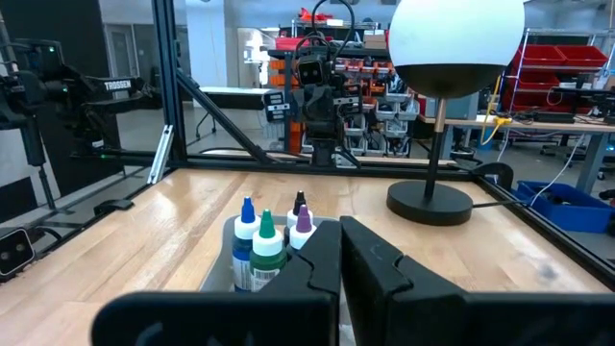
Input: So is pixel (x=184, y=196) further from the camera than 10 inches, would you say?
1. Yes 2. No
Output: 1. Yes
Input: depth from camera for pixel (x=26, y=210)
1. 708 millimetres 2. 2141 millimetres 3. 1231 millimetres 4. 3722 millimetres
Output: 2. 2141 millimetres
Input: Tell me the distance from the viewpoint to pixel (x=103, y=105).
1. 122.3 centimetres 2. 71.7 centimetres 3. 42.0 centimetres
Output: 2. 71.7 centimetres
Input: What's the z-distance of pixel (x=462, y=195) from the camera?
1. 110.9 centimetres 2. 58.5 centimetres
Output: 2. 58.5 centimetres
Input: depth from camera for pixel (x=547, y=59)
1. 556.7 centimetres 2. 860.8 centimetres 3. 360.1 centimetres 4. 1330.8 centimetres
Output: 3. 360.1 centimetres
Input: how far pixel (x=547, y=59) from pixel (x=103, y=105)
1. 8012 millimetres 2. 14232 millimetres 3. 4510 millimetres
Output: 3. 4510 millimetres
